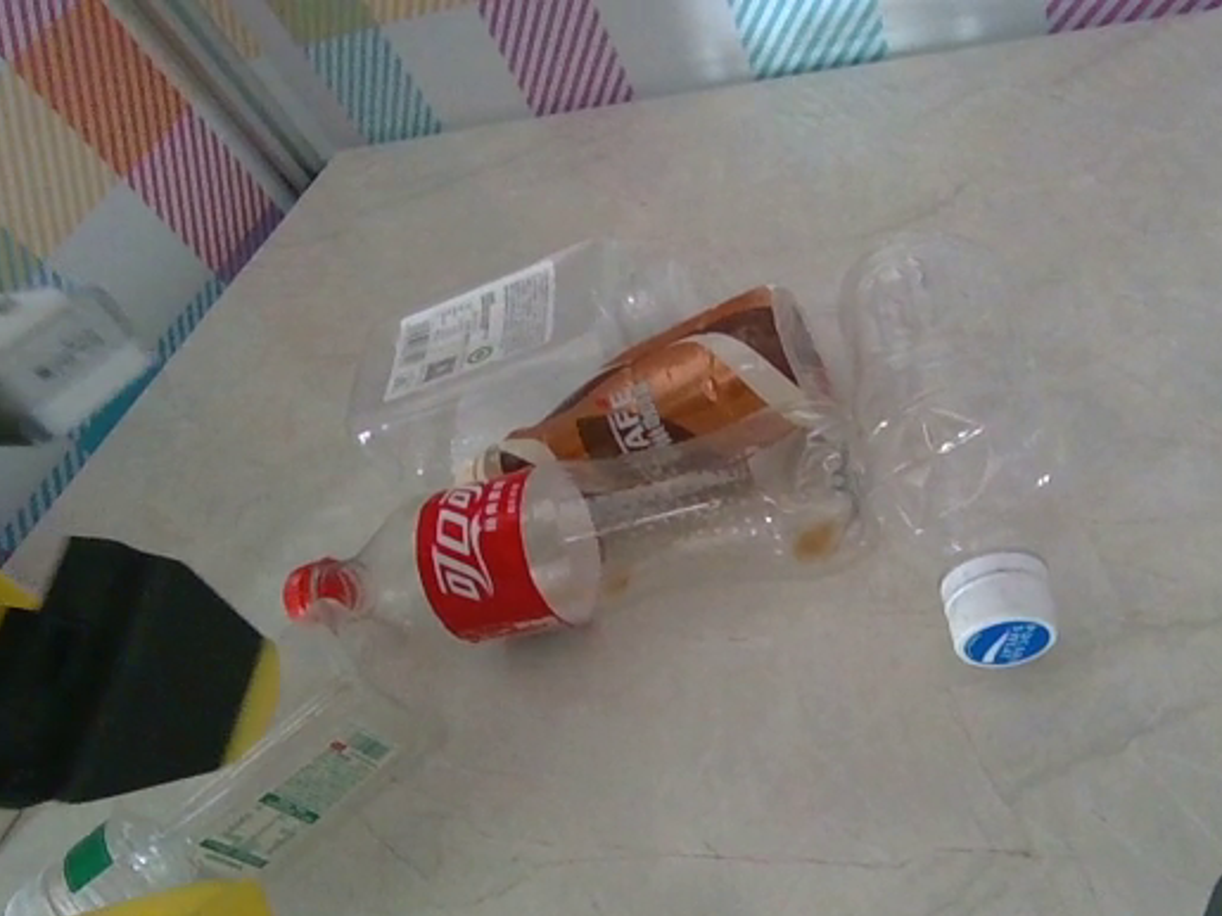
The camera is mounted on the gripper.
> Which way across the photo must the blue-and-white cap near x=997, y=594 be dragged so that it reaches the white label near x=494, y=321? Pick right or left.
1. right 2. left
2
> To reach the white label, which vertical direction in the picture must the blue-and-white cap near x=997, y=594 travel?
1. up 2. down
1
> Quick check: is the blue-and-white cap near x=997, y=594 more than 1 centimetre wide?
1. Yes 2. No
1
> In terms of distance from the camera, is the blue-and-white cap near x=997, y=594 closer or farther than the white label?
1. closer 2. farther
1
